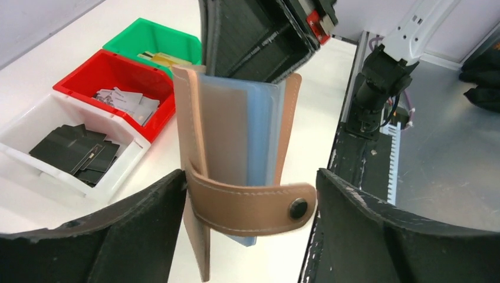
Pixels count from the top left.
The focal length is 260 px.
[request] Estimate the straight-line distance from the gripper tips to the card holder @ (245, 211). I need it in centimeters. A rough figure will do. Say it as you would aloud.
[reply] five centimetres
